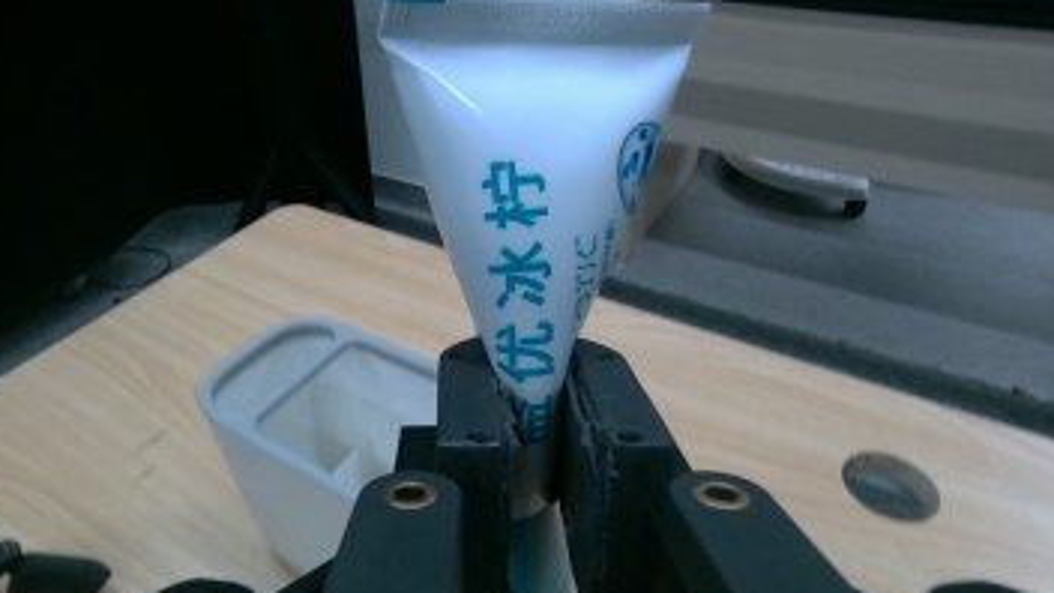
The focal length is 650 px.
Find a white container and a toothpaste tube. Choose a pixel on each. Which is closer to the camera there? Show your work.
White container: pixel (312, 393), depth ~ 30.3 cm
Toothpaste tube: pixel (537, 73), depth ~ 7.4 cm
Comparison: 7.4 < 30.3
Answer: toothpaste tube
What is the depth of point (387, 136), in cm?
174.7
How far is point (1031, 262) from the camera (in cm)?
156.6
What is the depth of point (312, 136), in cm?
150.9
